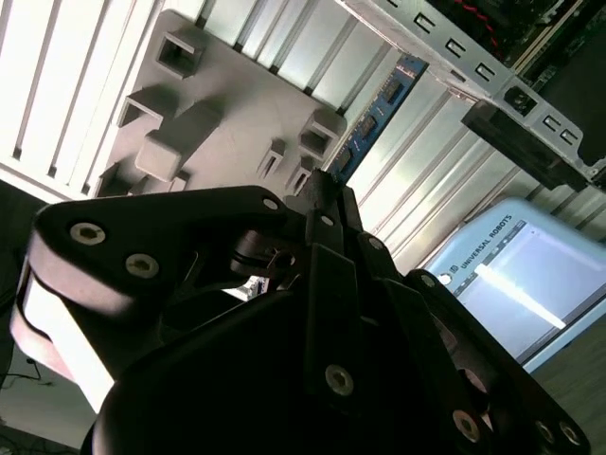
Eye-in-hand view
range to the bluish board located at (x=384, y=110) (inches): 6.1
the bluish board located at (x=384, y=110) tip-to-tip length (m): 0.057
